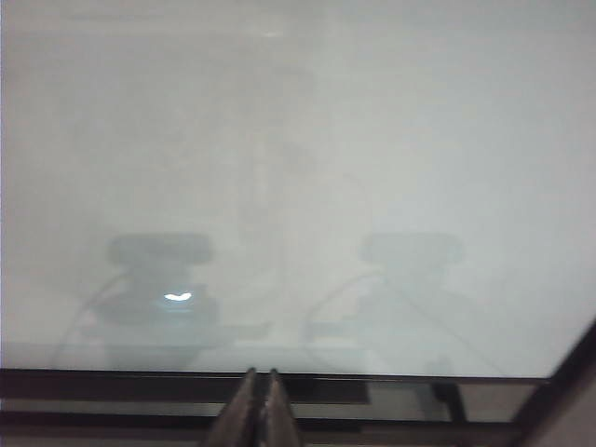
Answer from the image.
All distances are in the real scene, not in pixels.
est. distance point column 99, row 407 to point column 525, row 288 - 47 cm
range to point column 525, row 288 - 41 cm
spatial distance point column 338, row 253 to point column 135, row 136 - 19 cm
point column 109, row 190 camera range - 32 cm
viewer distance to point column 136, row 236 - 35 cm
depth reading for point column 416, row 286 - 40 cm
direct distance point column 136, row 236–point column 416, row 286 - 26 cm
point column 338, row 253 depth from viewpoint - 37 cm
